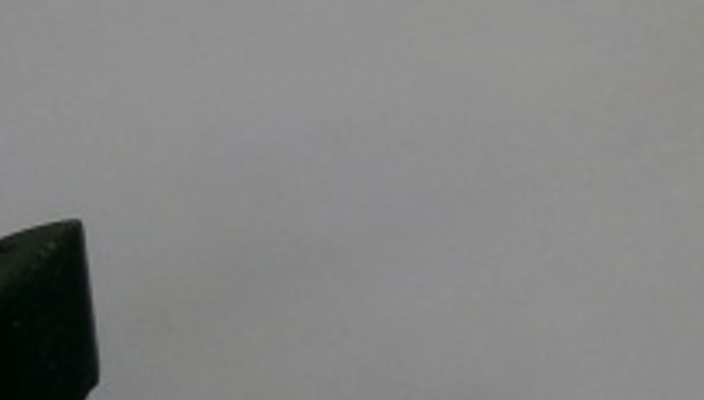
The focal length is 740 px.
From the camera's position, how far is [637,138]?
10.35 inches

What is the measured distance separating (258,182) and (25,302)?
153 mm

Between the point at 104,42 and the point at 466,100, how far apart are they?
13.6cm

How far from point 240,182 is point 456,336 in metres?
0.081

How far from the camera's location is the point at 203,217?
0.216m

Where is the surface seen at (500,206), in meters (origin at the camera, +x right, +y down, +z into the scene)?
(0.046, 0.002, 0.231)

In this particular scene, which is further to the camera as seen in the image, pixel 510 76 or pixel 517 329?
pixel 510 76

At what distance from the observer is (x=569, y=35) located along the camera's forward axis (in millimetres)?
311

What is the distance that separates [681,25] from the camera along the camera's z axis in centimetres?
32.7

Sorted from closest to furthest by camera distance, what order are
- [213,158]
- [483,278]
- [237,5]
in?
[483,278] → [213,158] → [237,5]

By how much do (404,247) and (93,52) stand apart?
0.460 ft

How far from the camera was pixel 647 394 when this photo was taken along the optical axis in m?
0.185

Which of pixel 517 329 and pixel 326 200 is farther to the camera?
pixel 326 200

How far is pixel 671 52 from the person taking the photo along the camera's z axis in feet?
1.016

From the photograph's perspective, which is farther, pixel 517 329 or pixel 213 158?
pixel 213 158

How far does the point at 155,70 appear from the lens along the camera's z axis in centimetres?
26.7

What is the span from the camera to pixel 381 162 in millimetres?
241

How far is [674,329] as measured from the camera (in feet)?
0.661

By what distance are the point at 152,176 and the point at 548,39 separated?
0.174 meters

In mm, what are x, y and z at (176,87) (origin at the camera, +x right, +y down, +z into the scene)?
(-62, -40, 260)

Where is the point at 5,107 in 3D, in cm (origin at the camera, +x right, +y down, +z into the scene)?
(-11.4, -3.0, 24.3)

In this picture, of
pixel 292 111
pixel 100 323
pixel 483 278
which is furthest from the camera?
pixel 292 111

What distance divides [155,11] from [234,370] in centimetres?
17.1
